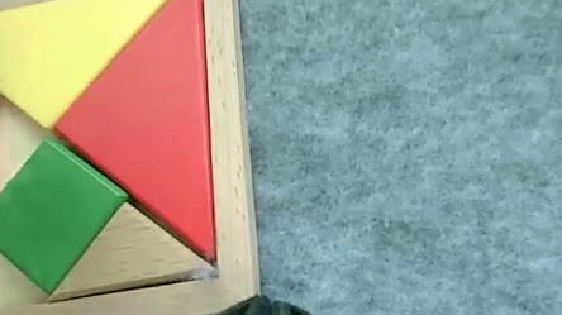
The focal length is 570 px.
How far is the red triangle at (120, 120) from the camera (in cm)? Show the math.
Actual span ≈ 4.6 cm
Edge pixels: (57, 124), (207, 116)
Span in the image = √((207 - 57)² + (124 - 116)²) = 150 px
Distance = focal length × actual span / span in the image = 570 × 4.6 / 150 = 17.5 cm
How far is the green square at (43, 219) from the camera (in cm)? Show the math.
Actual span ≈ 3.4 cm
Edge pixels: (10, 261), (88, 163)
Span in the image = √((88 - 10)² + (261 - 163)²) = 125 px
Distance = focal length × actual span / span in the image = 570 × 3.4 / 125 = 15.5 cm
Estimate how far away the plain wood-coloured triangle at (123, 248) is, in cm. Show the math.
Actual span ≈ 2.2 cm
Edge pixels: (118, 210), (130, 287)
Span in the image = √((130 - 118)² + (287 - 210)²) = 78 px
Distance = focal length × actual span / span in the image = 570 × 2.2 / 78 = 16.1 cm
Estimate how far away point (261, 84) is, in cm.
17.1
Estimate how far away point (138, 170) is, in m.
0.159
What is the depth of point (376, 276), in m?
0.147
